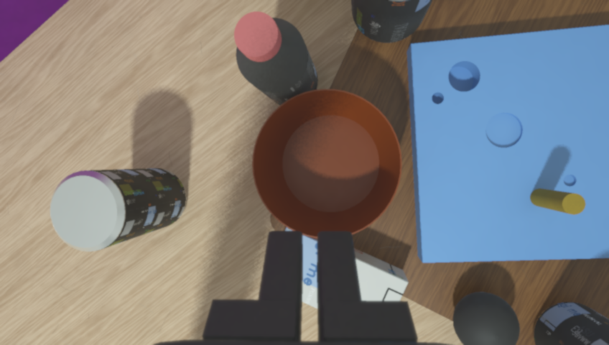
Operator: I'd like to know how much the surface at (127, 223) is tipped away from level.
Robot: 90 deg
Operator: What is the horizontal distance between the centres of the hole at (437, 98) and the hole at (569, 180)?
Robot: 13.9 cm
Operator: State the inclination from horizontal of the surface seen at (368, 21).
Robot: 90 deg
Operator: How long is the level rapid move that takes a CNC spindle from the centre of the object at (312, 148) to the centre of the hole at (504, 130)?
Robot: 16.4 cm
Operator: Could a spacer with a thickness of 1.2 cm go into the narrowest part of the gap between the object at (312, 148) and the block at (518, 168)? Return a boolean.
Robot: true
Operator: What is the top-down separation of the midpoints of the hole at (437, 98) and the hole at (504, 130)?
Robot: 6.7 cm
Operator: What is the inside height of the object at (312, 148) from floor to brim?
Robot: 7.1 cm
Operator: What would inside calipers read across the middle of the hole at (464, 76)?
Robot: 2.8 cm
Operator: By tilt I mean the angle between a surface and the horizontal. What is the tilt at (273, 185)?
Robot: 76 deg
